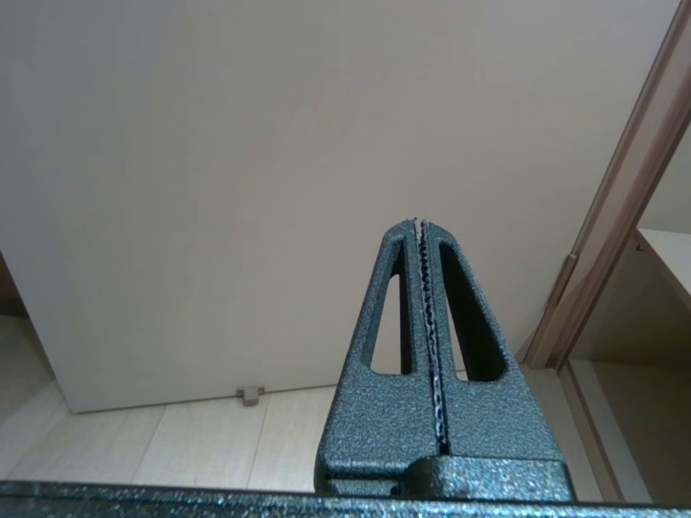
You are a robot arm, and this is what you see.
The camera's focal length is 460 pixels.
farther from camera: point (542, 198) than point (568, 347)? No.
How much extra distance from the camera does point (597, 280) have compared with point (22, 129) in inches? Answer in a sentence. Relative to the camera, point (597, 280) is deeper than point (22, 129) by 10.8 inches.
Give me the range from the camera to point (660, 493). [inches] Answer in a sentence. Seen from the camera, point (660, 493) lies at a depth of 29.1 inches.
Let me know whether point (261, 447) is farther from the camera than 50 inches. No.
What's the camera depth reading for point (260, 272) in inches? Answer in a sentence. Point (260, 272) appears at a camera distance of 28.9 inches.
